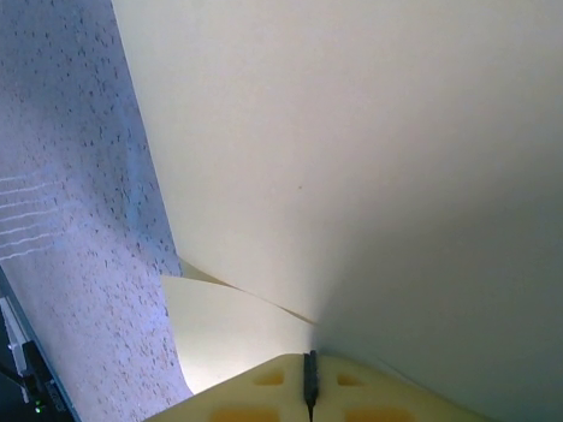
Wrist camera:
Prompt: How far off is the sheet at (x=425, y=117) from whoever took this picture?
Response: 62 mm

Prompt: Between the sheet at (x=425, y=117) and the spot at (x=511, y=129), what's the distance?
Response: 12 mm

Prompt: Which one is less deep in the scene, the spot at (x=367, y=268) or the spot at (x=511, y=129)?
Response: the spot at (x=511, y=129)

